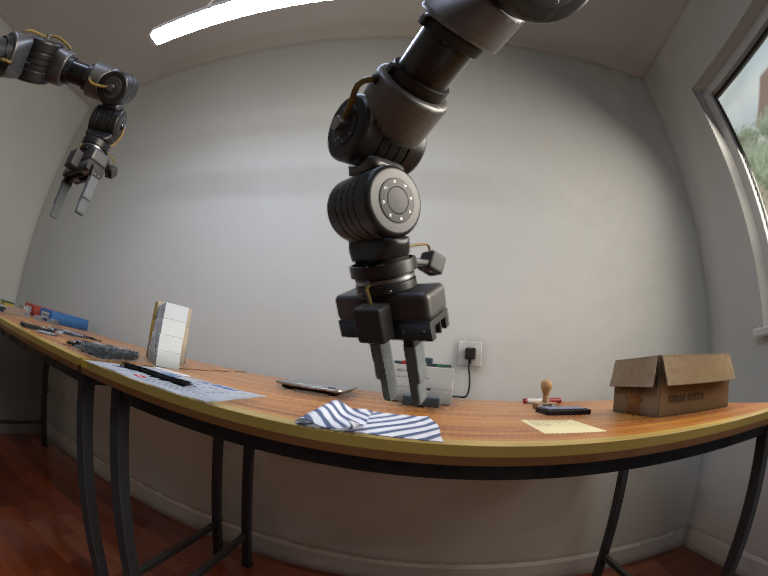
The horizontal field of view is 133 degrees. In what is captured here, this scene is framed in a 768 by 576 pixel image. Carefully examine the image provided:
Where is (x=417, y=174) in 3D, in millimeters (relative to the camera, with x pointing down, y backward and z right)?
(-455, -1264, 134)

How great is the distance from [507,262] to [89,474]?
1.377 metres

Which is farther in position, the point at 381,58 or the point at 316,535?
the point at 381,58

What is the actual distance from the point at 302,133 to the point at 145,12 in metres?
1.503

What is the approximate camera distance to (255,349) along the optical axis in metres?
1.147

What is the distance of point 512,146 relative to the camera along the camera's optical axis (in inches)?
49.78

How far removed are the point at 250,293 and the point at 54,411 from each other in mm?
1621

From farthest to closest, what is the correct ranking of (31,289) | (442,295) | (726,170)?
1. (31,289)
2. (726,170)
3. (442,295)

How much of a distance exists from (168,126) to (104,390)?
1.536 meters

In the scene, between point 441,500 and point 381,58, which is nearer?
point 441,500

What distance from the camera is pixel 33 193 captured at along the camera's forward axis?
4.865ft

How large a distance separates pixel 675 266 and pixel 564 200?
2.059ft

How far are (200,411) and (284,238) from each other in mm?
964

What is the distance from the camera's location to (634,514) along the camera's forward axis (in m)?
0.830

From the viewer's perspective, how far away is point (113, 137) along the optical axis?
0.469 meters

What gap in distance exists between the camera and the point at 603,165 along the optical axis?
1209 mm

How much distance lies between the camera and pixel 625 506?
84.9 centimetres

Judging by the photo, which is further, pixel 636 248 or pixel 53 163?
pixel 53 163

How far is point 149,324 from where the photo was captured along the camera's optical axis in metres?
1.219

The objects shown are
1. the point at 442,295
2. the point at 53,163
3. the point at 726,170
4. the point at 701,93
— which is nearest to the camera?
the point at 442,295

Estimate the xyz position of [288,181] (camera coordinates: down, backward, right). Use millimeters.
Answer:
(-454, -1315, -407)

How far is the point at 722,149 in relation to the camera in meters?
0.834

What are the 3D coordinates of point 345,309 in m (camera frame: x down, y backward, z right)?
(0.023, -0.349, -0.041)
